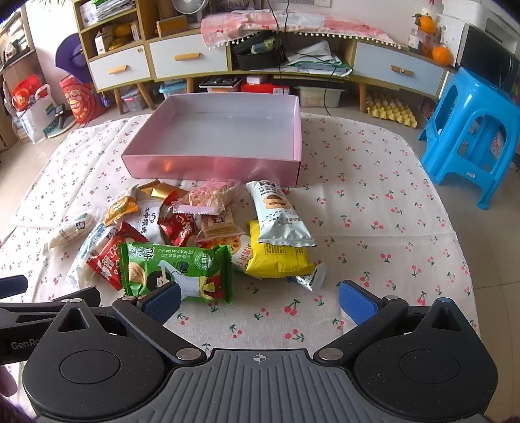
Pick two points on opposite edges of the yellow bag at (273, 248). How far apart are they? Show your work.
Physical span ≈ 4.9 cm
Edge pixels: (251, 248), (306, 250)
Apparent span = √((306 − 251)² + (250 − 248)²) = 55 px
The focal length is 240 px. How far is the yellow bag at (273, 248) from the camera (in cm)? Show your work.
Depth = focal length × physical span / apparent span = 240 × 4.9 / 55 = 21.4 cm
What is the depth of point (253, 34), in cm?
76.3
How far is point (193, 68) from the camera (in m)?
0.899
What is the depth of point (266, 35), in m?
0.759
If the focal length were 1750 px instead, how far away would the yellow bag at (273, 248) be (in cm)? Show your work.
Depth = focal length × physical span / apparent span = 1750 × 4.9 / 55 = 155.9 cm
